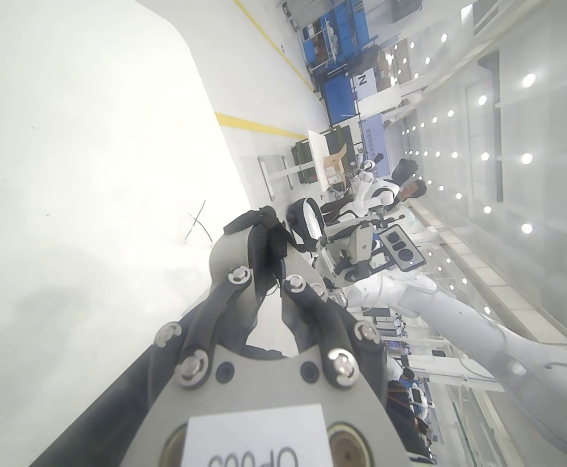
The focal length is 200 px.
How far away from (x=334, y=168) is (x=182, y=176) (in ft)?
6.272

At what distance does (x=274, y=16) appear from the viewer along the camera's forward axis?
3.338 meters

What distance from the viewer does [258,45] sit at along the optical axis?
8.409ft

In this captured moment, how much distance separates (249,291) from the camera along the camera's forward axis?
0.301 feet

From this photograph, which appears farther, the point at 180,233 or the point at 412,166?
the point at 412,166

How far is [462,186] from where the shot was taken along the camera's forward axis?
205.23 inches

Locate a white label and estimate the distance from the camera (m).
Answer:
(254,436), 0.047 m

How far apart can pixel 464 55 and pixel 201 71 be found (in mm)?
6028

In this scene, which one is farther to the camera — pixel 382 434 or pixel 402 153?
pixel 402 153

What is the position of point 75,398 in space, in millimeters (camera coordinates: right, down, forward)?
(-238, 202, 239)

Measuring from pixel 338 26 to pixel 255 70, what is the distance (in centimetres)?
370.5

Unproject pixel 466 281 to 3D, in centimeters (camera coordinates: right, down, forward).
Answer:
(495.8, 125.3, 504.9)

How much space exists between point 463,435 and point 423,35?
8.980 meters

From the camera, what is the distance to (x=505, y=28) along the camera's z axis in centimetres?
354.3

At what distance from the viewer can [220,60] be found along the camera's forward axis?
178.7 centimetres

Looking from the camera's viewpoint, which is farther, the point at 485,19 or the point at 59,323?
the point at 485,19

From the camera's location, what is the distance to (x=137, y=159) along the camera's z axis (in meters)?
0.351

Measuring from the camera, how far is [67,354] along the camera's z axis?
0.785 feet
